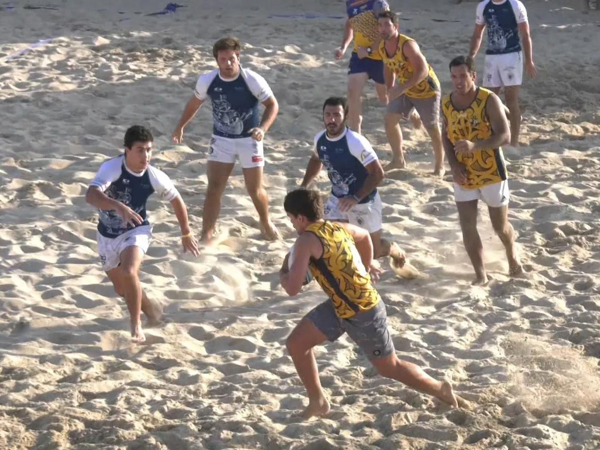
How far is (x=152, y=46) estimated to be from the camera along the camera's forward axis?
25.9 m

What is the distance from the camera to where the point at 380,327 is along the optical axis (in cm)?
1003

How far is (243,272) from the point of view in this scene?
14.8 metres

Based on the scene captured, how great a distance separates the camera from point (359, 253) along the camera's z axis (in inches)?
421

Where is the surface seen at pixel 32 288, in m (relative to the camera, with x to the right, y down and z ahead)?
(-1.86, 0.44, 13.95)

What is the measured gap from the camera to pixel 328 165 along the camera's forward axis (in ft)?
43.8

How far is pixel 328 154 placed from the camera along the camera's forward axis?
13250 mm

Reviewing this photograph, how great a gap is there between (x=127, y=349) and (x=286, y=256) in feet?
8.48

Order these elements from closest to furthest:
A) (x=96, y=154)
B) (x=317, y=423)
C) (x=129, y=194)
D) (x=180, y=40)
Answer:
(x=317, y=423)
(x=129, y=194)
(x=96, y=154)
(x=180, y=40)

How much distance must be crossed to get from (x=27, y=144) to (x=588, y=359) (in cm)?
907

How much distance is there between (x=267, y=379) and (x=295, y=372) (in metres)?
0.29

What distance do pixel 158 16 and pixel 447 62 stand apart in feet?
18.9

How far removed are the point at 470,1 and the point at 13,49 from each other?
981cm

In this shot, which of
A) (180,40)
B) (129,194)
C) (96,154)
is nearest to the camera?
(129,194)

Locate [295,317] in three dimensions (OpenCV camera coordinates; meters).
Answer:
(-0.03, 0.61, 13.38)

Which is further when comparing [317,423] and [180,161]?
[180,161]

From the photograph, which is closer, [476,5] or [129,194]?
[129,194]

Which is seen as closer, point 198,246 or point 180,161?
point 198,246

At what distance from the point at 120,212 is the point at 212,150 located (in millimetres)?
3849

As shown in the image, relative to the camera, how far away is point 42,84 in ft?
74.5

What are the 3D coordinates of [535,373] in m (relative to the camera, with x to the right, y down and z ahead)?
(1.32, 0.83, 11.28)

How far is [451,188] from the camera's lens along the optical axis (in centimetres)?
1809

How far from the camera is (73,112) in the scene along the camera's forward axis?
832 inches
